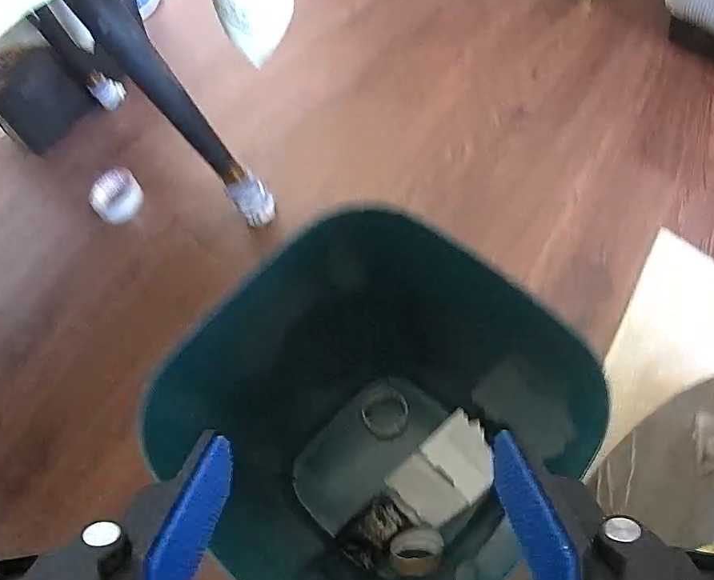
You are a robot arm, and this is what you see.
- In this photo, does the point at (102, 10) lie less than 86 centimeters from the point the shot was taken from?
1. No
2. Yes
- 2
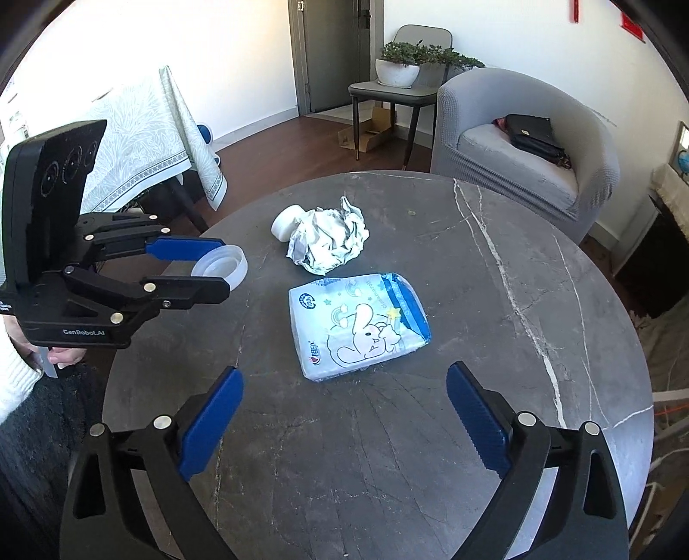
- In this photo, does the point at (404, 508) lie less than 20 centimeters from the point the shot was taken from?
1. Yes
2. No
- 1
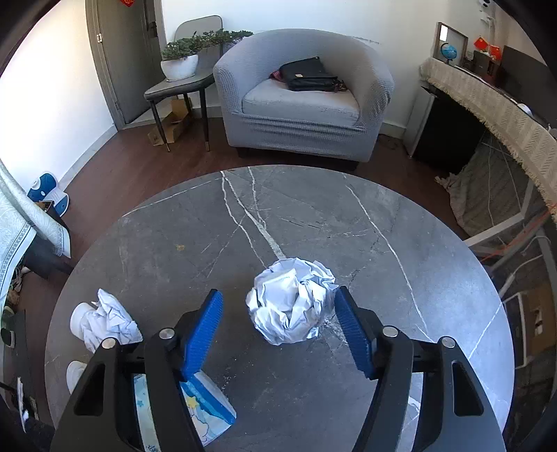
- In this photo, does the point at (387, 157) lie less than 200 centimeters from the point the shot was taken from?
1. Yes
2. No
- 1
